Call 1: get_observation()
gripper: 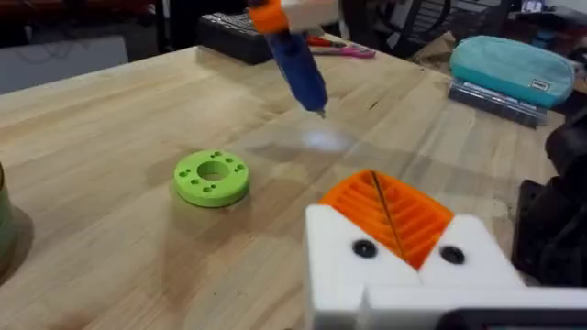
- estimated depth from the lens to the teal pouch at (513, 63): 700 millimeters
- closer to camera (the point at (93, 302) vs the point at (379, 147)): The point at (93, 302)
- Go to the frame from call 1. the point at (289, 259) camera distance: 341 millimeters
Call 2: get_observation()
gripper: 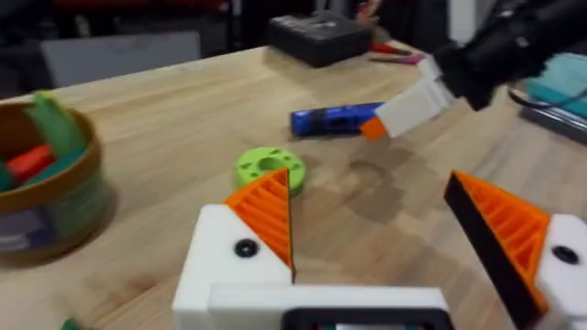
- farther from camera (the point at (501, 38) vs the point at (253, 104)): The point at (253, 104)
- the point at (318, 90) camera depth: 662 millimeters
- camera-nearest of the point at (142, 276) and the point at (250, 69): The point at (142, 276)
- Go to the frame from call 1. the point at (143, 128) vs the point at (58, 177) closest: The point at (58, 177)
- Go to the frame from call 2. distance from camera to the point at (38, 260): 309 millimeters
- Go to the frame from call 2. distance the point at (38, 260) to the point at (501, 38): 457 millimeters
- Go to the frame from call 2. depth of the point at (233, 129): 516 millimeters
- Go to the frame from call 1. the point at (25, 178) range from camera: 373 millimeters
